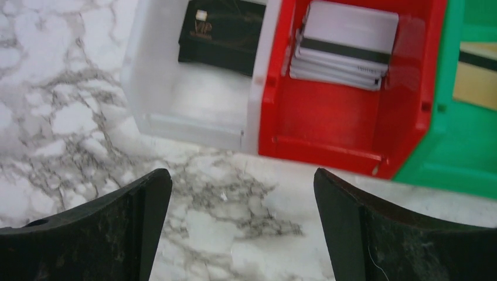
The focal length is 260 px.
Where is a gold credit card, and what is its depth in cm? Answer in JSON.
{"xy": [475, 87], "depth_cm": 24.7}
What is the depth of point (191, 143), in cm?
27.9
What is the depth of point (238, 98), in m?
0.277
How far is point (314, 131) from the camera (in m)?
0.261
